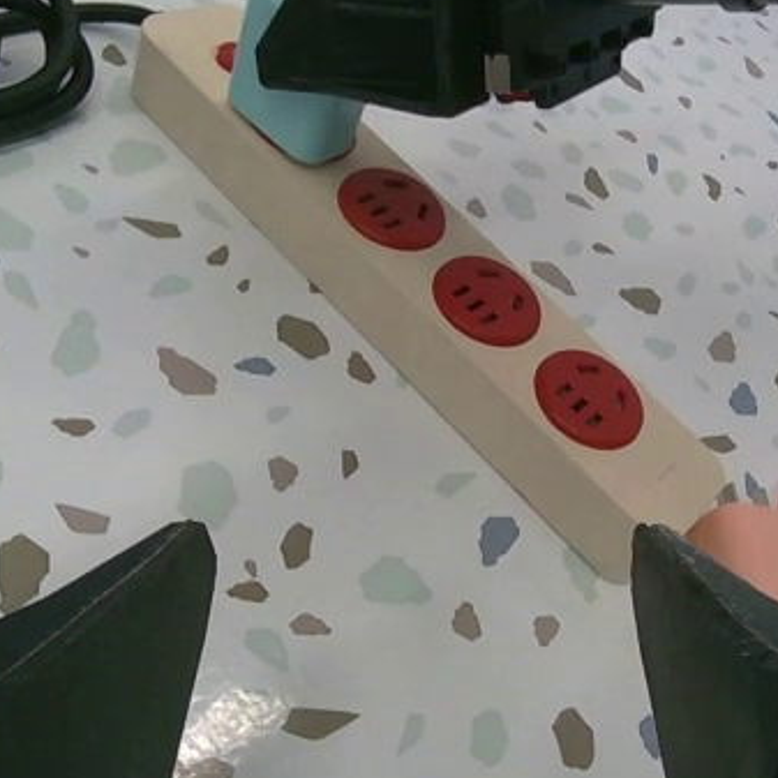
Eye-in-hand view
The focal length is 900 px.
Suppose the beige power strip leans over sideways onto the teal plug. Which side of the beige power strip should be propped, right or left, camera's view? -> Left.
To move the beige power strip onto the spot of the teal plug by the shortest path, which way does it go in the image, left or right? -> Left.
